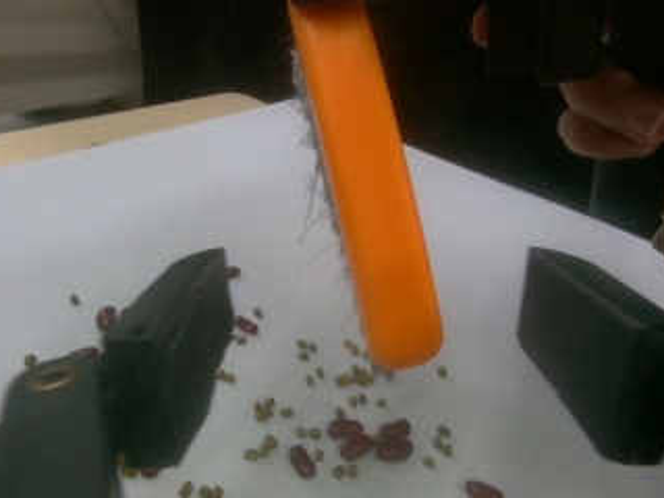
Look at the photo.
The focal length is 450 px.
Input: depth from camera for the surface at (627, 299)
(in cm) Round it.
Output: The distance from the camera to the surface at (627, 299) is 8 cm.
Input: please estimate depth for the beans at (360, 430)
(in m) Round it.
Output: Looking through the camera, the beans at (360, 430) is about 0.20 m away.
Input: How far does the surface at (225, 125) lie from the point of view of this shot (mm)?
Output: From the viewpoint of this photo, the surface at (225, 125) is 466 mm away.
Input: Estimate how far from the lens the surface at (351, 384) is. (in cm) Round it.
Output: From the lens, the surface at (351, 384) is about 23 cm away.
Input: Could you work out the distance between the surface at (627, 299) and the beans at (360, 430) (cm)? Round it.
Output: distance from the surface at (627, 299) to the beans at (360, 430) is roughly 15 cm
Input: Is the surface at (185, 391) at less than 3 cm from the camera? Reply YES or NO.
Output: NO
